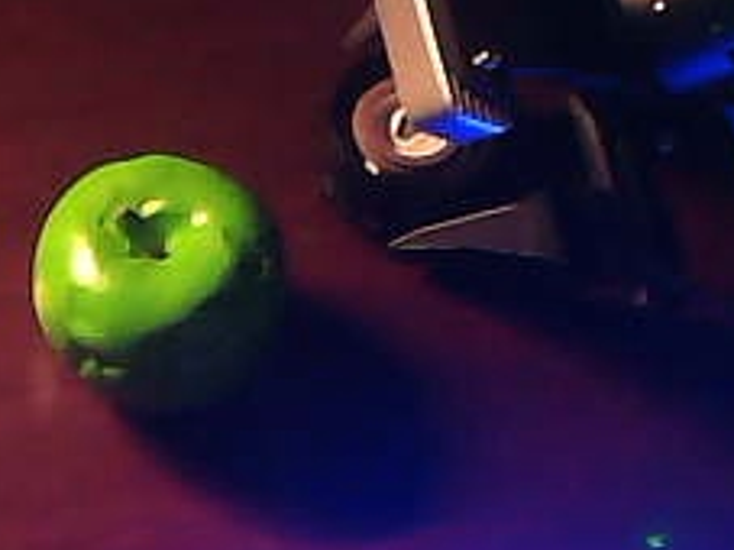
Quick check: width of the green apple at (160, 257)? 7.8cm.
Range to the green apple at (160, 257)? 44.9cm.
